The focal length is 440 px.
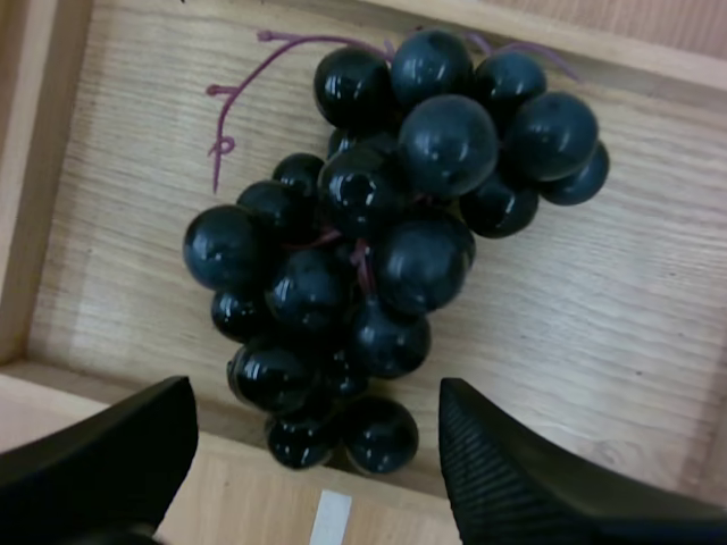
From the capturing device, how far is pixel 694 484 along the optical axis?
0.501 feet

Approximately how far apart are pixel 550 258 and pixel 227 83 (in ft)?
0.415

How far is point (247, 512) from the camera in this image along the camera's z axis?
0.557 ft

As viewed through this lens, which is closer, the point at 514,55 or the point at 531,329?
the point at 514,55

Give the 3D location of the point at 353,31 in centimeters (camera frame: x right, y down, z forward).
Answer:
(-0.4, -8.3, 14.7)

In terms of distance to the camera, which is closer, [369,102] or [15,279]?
[369,102]

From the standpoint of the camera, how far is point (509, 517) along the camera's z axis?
71 millimetres

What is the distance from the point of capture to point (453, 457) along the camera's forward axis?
0.100 m

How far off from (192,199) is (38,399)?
0.086 meters

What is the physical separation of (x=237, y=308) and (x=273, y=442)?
0.039 m

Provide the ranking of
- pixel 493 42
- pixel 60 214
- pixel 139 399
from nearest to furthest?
pixel 139 399 → pixel 493 42 → pixel 60 214

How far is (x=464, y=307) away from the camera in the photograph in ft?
0.504

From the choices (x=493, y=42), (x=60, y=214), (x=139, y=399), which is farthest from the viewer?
(x=60, y=214)

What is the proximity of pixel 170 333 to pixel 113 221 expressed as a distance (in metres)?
0.045

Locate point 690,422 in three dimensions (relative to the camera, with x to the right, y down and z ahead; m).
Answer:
(0.113, 0.051, 0.152)

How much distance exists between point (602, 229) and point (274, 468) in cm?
13.6

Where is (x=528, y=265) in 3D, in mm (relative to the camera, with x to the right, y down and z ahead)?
(56, -4, 151)

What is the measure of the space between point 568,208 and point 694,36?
2.89 inches

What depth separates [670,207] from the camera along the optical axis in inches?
5.76

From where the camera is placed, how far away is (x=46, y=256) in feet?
0.525

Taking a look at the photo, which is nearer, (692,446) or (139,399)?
(139,399)

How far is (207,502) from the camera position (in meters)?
0.170

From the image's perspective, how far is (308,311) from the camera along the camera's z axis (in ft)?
0.339
